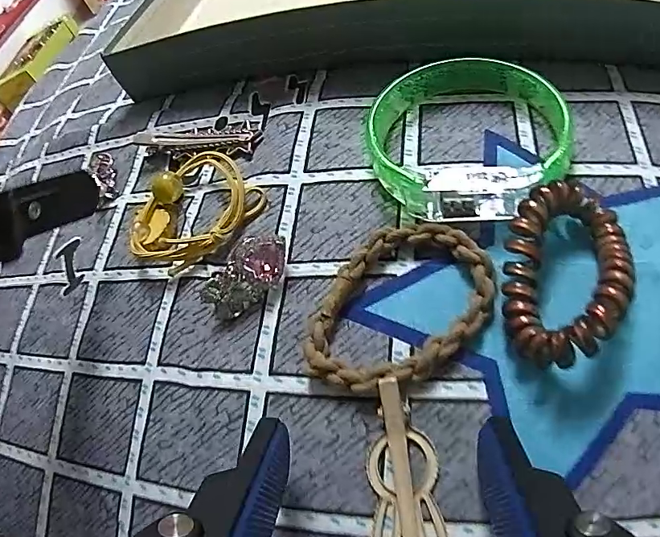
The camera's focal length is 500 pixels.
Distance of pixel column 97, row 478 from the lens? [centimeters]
14.9

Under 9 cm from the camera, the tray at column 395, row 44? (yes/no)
no

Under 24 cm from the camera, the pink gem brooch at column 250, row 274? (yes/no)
yes

